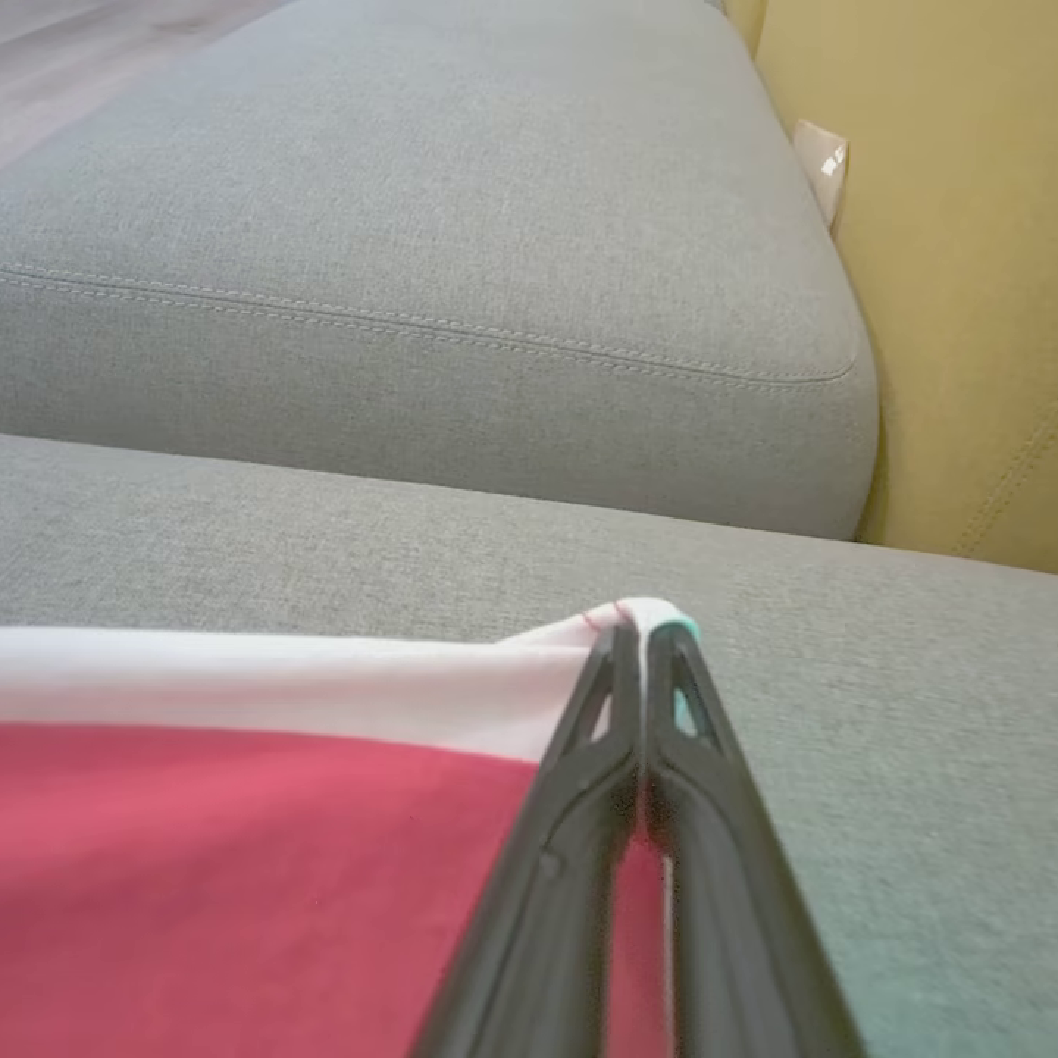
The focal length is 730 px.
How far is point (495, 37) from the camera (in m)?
0.682
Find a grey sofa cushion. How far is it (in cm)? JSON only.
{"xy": [420, 252], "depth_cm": 38.8}
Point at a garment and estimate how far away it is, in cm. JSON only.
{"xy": [75, 842], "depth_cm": 13.8}
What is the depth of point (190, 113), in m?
0.459
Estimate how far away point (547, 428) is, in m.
0.391
